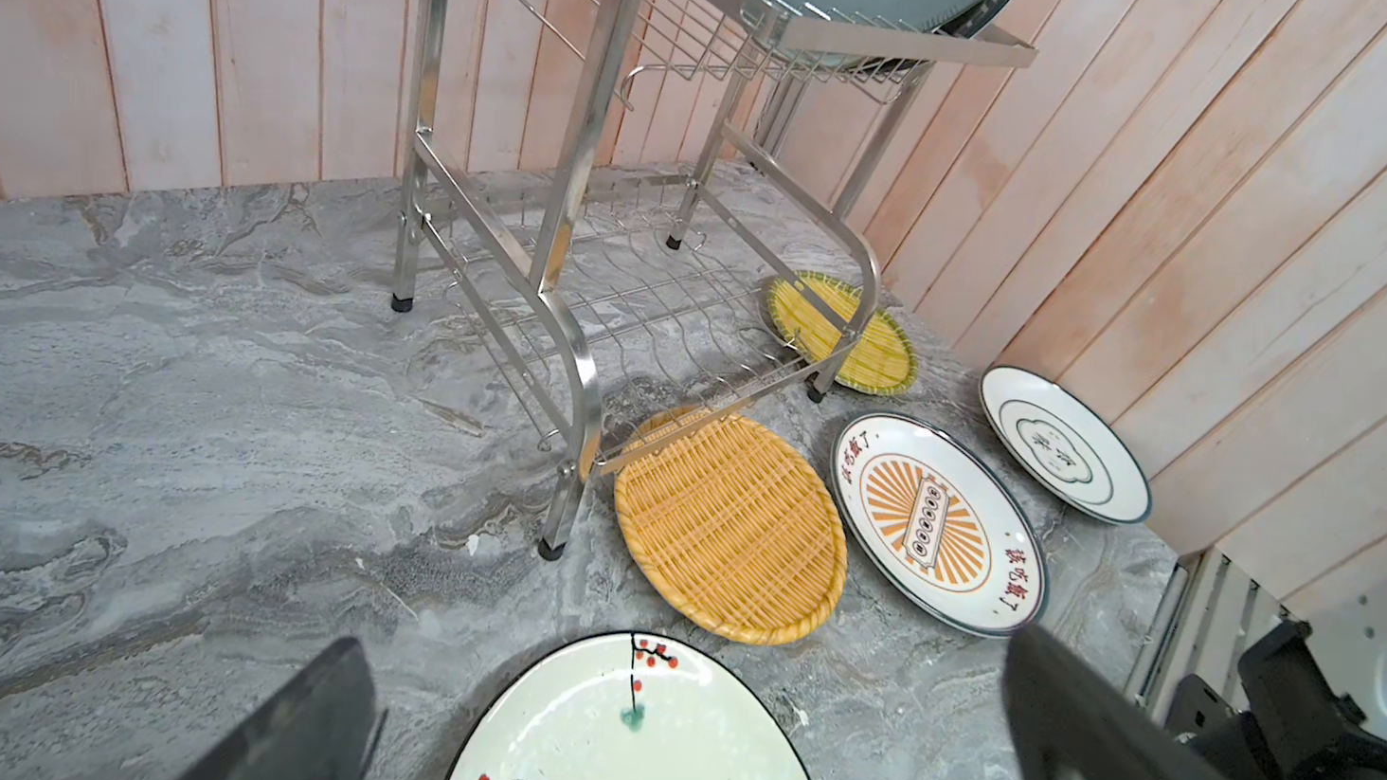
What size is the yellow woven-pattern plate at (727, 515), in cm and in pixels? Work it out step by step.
Real span ≈ 15.4 cm
Edge pixels: (686, 435), (789, 641)
Span in pixels = √((789 - 686)² + (641 - 435)²) = 230 px
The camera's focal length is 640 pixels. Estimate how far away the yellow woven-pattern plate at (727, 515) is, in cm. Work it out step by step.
Depth = focal length × real span / span in pixels = 640 × 15.4 / 230 = 42.9 cm
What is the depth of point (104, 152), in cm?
49.1
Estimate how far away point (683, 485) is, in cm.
46.9
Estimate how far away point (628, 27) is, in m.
0.27
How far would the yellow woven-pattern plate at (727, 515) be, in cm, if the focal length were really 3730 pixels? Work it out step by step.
Depth = focal length × real span / span in pixels = 3730 × 15.4 / 230 = 249.7 cm
